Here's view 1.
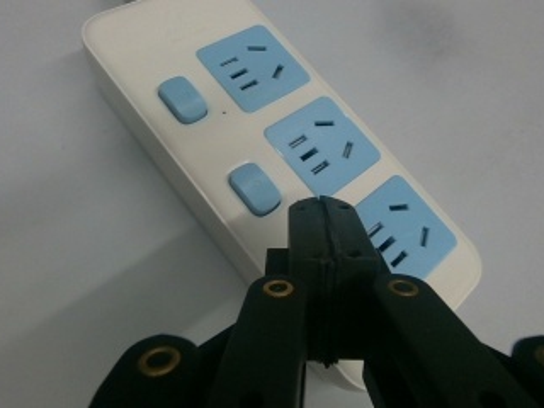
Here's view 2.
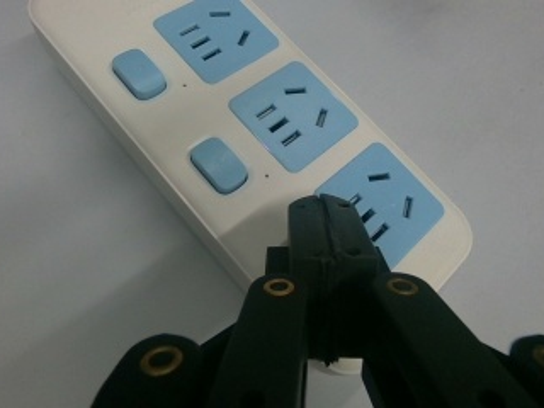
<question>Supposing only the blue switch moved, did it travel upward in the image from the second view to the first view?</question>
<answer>yes</answer>
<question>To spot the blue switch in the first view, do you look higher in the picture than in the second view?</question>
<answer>yes</answer>
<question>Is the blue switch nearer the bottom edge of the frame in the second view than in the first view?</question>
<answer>yes</answer>
